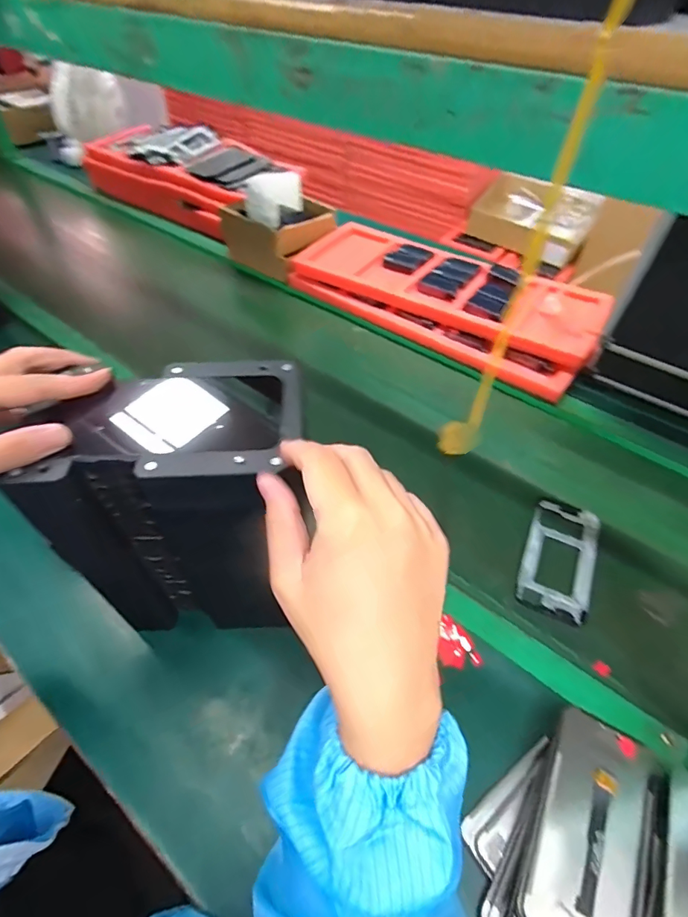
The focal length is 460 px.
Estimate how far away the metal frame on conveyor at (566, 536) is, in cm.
54.4
